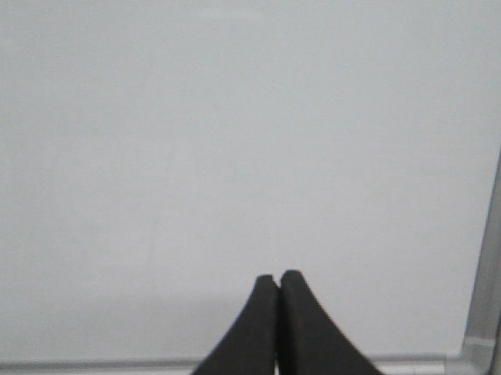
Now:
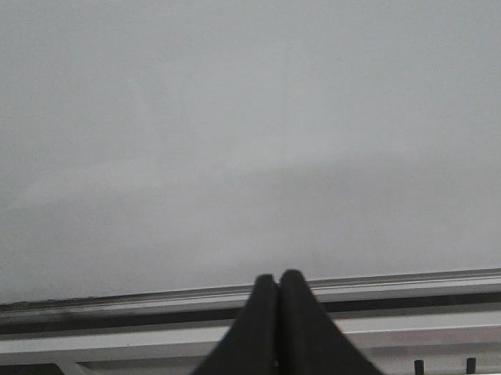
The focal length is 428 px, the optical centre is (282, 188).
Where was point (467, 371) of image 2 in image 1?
out of view
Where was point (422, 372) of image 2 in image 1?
out of view
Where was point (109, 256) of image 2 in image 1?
out of view
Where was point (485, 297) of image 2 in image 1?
out of view
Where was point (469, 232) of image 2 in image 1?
hidden
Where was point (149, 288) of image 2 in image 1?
out of view
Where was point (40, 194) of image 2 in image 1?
out of view
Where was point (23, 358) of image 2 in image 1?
out of view
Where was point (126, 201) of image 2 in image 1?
out of view
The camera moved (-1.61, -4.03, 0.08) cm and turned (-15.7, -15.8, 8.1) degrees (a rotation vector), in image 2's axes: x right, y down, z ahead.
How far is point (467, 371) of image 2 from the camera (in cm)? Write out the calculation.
In image 1: out of view, so can't triangulate
Depth ≈ 36.2 cm
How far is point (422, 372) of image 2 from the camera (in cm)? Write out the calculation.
In image 1: out of view, so can't triangulate
Depth ≈ 37.6 cm
